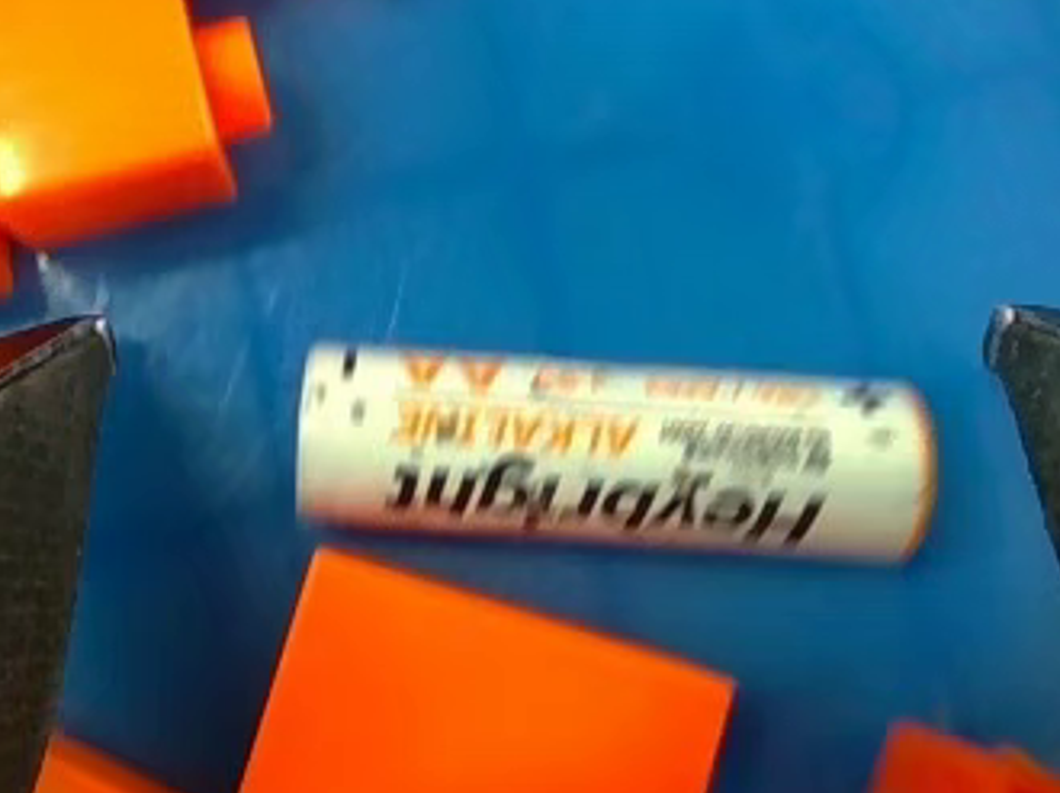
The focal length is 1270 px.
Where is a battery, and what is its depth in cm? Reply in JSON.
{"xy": [419, 441], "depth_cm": 10.3}
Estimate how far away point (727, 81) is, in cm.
12.2
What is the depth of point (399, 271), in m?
0.115
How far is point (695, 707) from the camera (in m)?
0.096
